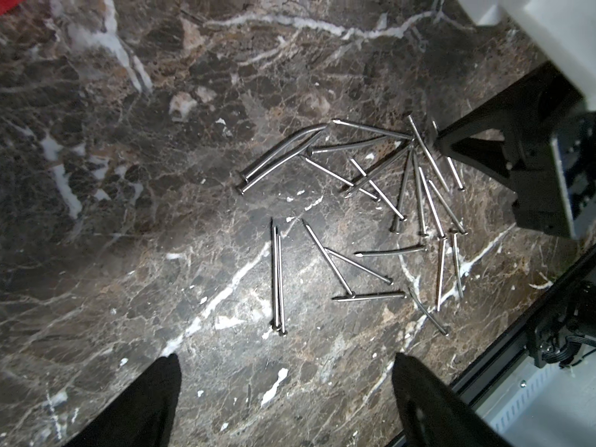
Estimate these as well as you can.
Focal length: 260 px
Question: How much reach is still needed along the approach axis to get level with the nail at pixel (x=305, y=223)? No need to be exact.
Answer: 0.10 metres.

Question: Should the end effector go left or right so it's aligned with the nail at pixel (x=305, y=223)?
Answer: Right.

